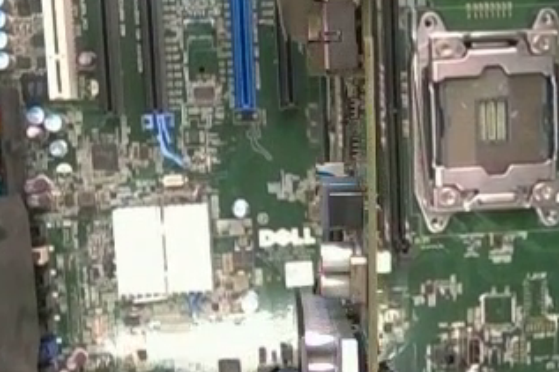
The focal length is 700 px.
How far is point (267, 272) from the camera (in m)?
0.331
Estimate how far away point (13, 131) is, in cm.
30.4
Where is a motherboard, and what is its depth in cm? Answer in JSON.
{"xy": [189, 141], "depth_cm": 32.2}
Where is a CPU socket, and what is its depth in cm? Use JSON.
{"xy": [487, 94], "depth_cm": 32.5}
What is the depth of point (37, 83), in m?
0.313
